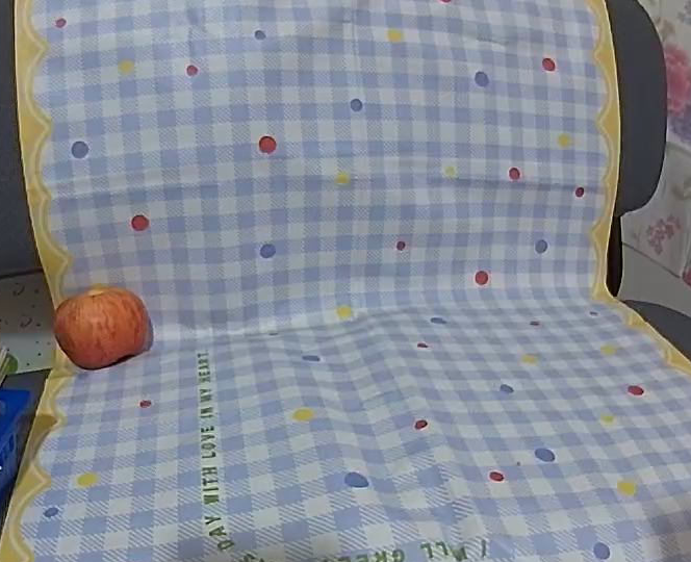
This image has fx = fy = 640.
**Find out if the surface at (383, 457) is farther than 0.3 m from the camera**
yes

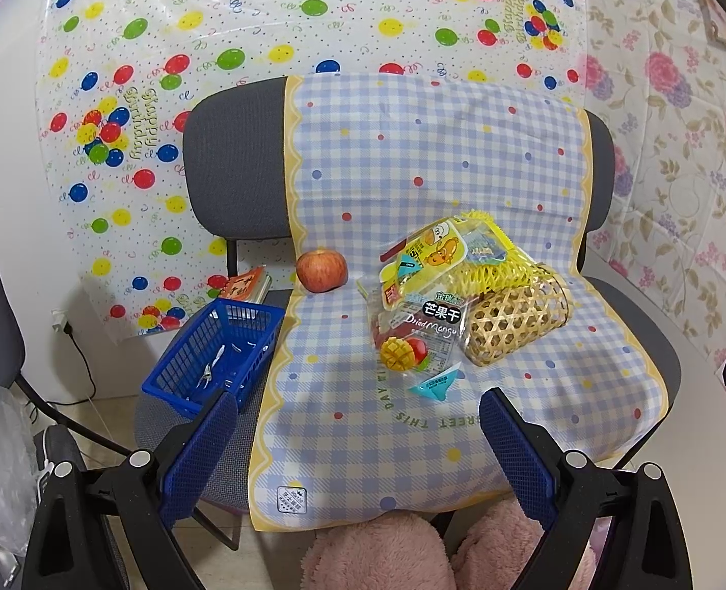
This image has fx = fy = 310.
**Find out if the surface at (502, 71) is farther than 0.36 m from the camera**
yes

